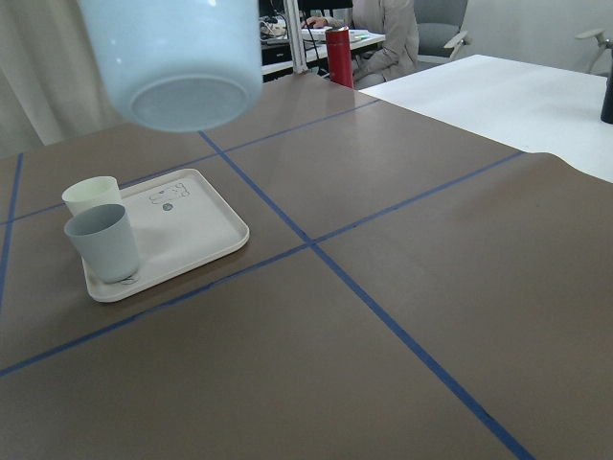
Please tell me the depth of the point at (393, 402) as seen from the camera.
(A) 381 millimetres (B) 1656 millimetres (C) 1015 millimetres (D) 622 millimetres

(A)

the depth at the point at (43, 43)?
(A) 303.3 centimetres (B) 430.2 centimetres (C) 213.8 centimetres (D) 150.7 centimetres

(D)

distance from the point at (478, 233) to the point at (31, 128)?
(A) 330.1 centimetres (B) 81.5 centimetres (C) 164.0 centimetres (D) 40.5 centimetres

(C)

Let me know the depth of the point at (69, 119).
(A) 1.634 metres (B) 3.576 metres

(A)

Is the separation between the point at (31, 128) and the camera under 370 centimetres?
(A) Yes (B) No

(A)

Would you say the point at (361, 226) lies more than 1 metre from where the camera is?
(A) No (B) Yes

(A)

